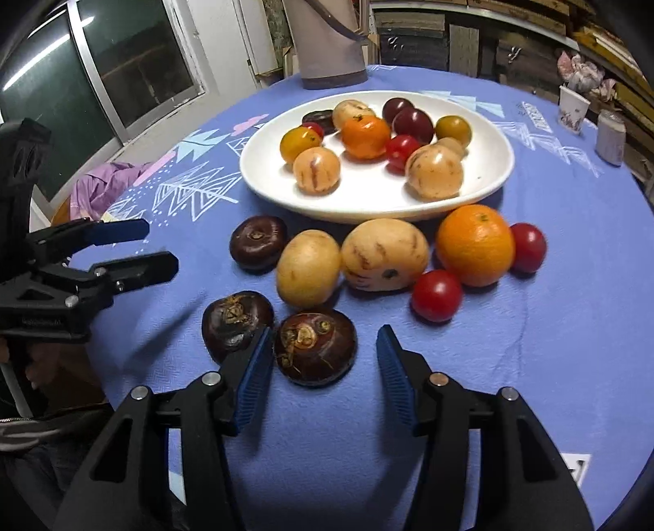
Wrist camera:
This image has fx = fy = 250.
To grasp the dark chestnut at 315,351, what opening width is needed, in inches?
1.5
